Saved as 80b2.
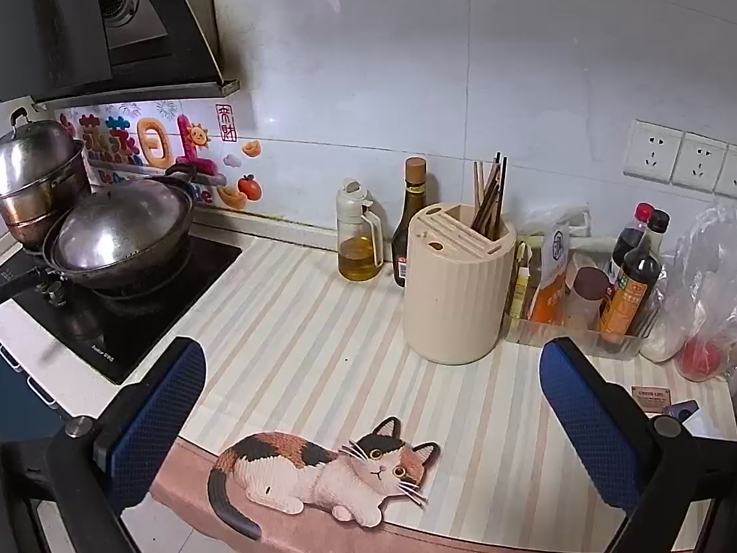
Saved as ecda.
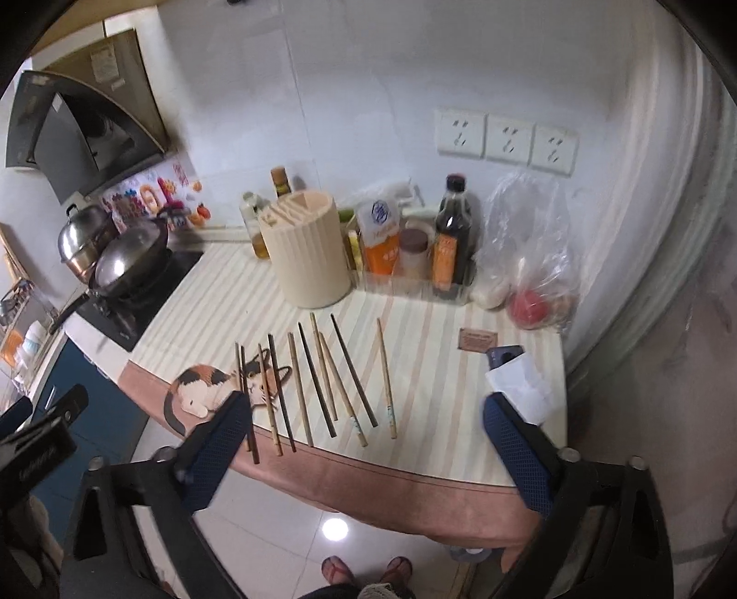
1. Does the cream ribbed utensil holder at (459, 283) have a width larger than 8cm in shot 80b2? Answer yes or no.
yes
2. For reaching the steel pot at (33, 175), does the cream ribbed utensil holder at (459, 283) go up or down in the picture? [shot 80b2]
up
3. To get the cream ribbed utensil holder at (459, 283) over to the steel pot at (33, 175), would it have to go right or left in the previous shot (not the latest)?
left
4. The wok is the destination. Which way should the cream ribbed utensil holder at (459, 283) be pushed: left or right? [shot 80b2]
left
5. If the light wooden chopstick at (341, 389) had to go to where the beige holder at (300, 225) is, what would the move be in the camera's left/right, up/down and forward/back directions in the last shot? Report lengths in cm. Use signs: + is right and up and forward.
[-6.5, 26.8, -2.0]
